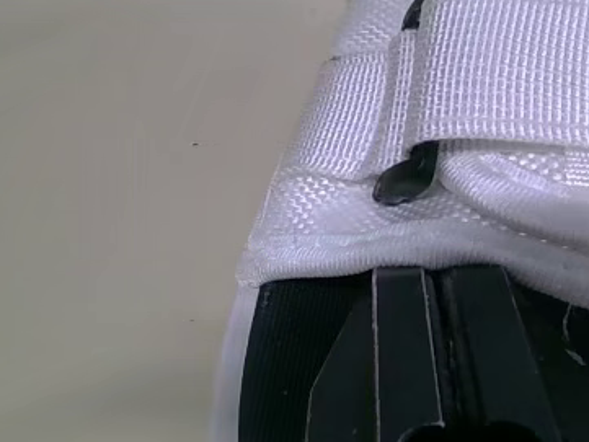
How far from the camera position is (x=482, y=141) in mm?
84

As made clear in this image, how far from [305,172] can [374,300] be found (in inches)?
1.04

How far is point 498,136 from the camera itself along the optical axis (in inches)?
3.19

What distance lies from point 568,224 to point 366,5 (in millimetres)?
52

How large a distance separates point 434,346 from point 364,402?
0.01 m

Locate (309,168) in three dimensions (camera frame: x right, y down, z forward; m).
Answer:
(0.002, -0.008, 0.095)

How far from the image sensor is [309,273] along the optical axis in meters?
0.09

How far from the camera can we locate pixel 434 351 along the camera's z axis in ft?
0.22

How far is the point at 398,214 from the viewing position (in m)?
0.09

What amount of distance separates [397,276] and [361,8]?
0.163 ft

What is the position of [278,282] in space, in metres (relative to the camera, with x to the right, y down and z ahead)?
(-0.002, 0.009, 0.097)

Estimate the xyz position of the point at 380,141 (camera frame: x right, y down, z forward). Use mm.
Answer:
(13, -12, 91)

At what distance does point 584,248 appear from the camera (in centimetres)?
8.0

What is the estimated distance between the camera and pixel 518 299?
76 mm

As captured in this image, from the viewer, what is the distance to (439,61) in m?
0.09

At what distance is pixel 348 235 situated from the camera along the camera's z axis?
3.61 inches

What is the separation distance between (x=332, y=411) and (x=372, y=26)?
65 millimetres
